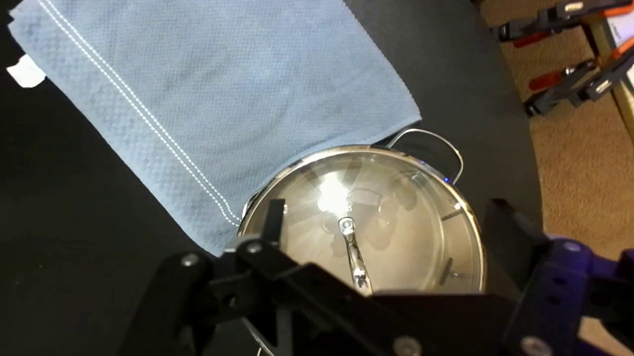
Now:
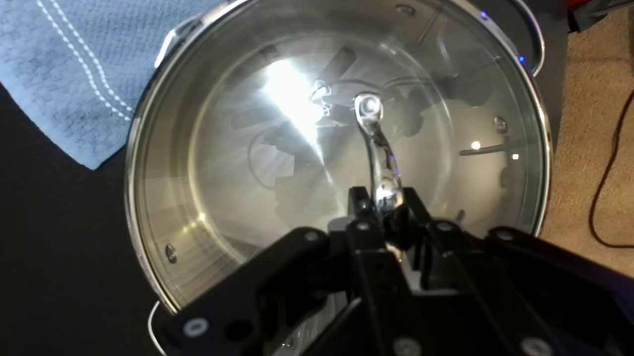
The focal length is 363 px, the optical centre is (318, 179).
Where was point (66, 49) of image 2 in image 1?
[208, 197]
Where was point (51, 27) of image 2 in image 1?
[200, 186]
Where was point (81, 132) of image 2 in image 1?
[220, 243]
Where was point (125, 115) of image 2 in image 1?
hidden
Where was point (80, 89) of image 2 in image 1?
[217, 218]
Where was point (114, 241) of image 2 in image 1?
hidden
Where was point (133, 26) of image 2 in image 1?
[243, 177]
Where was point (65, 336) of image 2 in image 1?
out of view
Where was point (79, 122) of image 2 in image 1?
[218, 237]
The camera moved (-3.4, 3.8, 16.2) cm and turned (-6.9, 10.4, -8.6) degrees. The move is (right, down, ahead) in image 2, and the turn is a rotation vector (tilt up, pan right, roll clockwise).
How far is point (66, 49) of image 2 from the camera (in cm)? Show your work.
Match in image 1: (208, 197)
Lens distortion: small
With the camera's turn undone = (208, 197) rotated by (6.9, -10.4, 8.6) degrees = (132, 130)
Shift in y = 130 − 49 = 81 px
Pixels from centre = 130 − 179 = -49 px
Depth = (focal length × move down − pixels from centre × move ahead) / shift = (363 × 3.8 − (-49) × 16.2) / 81 = (1379.4 − (-793.8)) / 81 = 2173.2 / 81 = 26.8 cm
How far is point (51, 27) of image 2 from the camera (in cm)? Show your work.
Match in image 1: (200, 186)
Lens distortion: small
With the camera's turn undone = (200, 186) rotated by (6.9, -10.4, 8.6) degrees = (124, 116)
Shift in y = 116 − 27 = 89 px
Pixels from centre = 116 − 179 = -63 px
Depth = (focal length × move down − pixels from centre × move ahead) / shift = (363 × 3.8 − (-63) × 16.2) / 89 = (1379.4 − (-1020.6)) / 89 = 2400 / 89 = 27.0 cm
